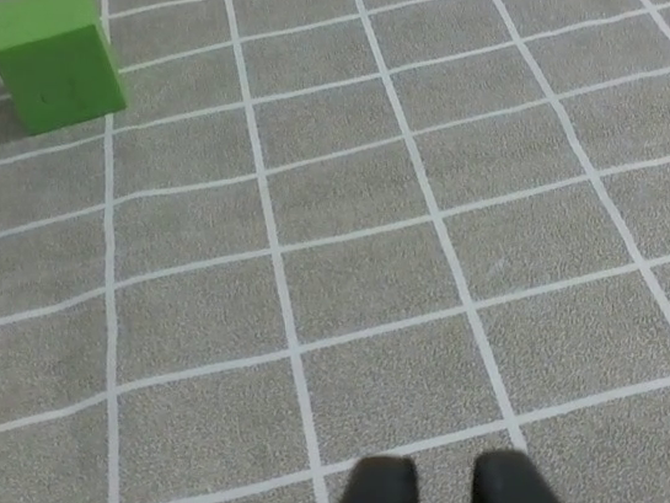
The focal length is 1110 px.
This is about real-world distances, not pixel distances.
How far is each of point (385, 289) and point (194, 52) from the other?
6.04 inches

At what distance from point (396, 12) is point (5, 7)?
139mm

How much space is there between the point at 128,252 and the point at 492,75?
13.6 cm

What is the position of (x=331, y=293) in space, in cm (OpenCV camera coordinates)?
(-0.1, 1.2, 31.4)

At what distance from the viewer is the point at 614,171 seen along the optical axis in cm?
33.1

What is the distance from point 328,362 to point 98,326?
0.070 meters

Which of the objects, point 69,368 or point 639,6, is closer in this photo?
point 69,368

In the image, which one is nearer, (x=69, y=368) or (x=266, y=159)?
(x=69, y=368)

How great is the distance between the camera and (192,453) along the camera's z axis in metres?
0.281

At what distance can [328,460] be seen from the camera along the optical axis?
272mm

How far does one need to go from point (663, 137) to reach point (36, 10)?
0.214 meters

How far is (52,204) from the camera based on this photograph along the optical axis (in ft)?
1.198

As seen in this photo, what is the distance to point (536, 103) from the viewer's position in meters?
0.362

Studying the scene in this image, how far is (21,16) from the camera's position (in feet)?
1.268

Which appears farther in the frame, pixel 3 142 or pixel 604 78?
pixel 3 142

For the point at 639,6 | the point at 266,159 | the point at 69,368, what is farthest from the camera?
the point at 639,6

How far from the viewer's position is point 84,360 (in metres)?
0.311

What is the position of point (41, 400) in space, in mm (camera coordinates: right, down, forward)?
(-78, 40, 303)

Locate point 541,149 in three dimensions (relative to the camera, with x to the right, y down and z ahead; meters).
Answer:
(0.064, -0.032, 0.345)

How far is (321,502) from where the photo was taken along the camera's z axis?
0.865ft

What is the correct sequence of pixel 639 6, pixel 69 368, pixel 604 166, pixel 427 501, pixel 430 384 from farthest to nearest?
pixel 639 6 > pixel 604 166 > pixel 69 368 > pixel 430 384 > pixel 427 501

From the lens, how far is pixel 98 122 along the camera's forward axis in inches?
15.57

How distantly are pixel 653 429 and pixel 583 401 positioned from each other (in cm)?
1.8
